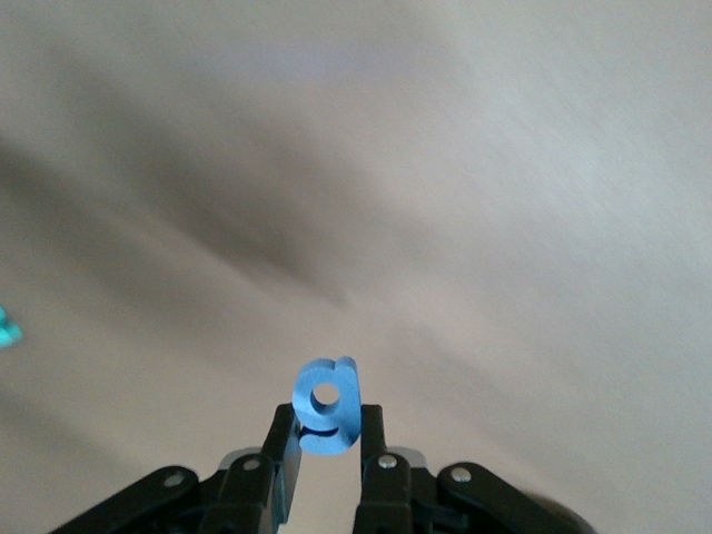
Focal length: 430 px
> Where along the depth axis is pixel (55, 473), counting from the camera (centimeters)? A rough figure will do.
34 cm
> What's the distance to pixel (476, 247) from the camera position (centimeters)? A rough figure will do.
22 cm
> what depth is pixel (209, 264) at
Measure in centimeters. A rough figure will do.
24 cm
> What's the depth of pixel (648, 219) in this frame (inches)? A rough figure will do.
8 in
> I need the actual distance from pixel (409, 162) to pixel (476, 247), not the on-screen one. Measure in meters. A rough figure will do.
0.06 m
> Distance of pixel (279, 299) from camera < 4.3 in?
no
